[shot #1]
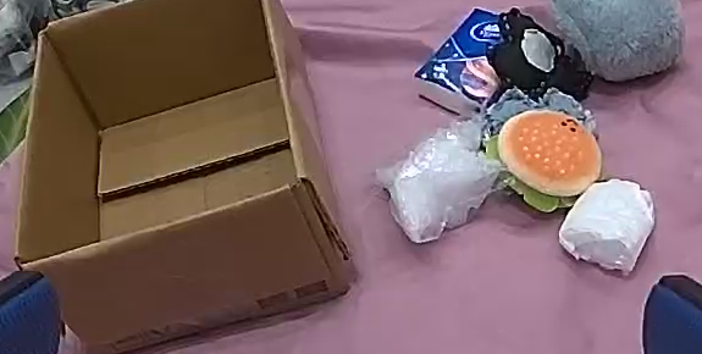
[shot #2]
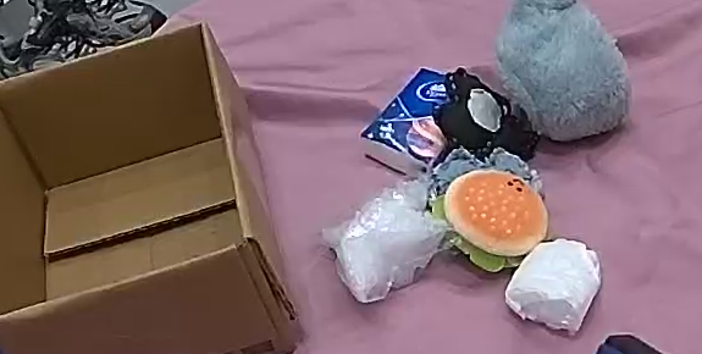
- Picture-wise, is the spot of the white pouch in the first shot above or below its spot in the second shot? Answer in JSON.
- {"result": "above"}
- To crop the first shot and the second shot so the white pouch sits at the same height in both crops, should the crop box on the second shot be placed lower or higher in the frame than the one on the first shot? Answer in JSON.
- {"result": "lower"}
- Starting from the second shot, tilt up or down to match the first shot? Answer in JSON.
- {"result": "down"}
